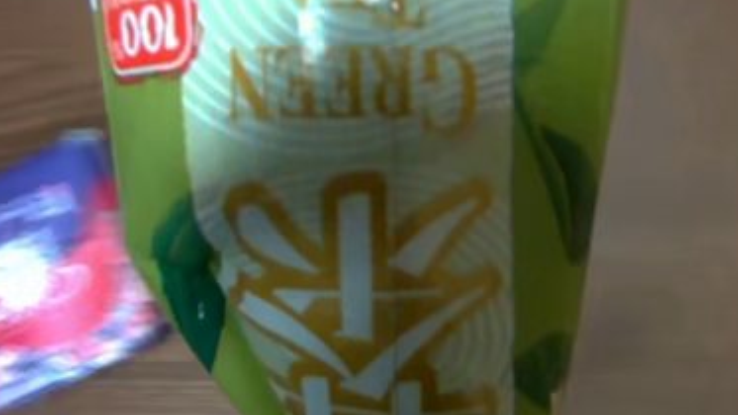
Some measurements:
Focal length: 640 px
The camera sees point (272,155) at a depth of 0.062 m.
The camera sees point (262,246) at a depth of 0.065 m.
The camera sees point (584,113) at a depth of 0.065 m.
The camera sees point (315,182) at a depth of 0.062 m.
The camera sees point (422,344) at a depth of 0.062 m.
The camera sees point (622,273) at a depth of 0.372 m.
